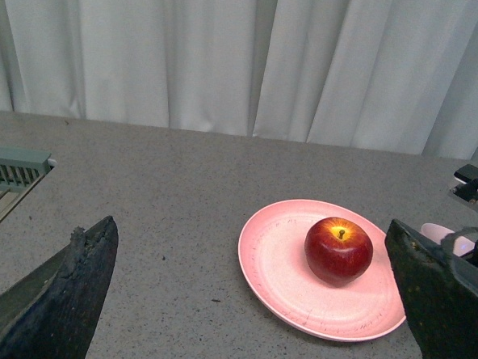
Suppose you drive the end effector forward by 0.3 m. Would you still come up short of the apple? Write 1 for yes and 0 for no.
0
Figure out whether the apple lies left or right of the hand.
Right
how far do my fingers have to go to hit the plate located at x=360, y=310, each way
[meters] A rough figure will do.
0.16 m right, then 0.28 m down, then 0.17 m forward
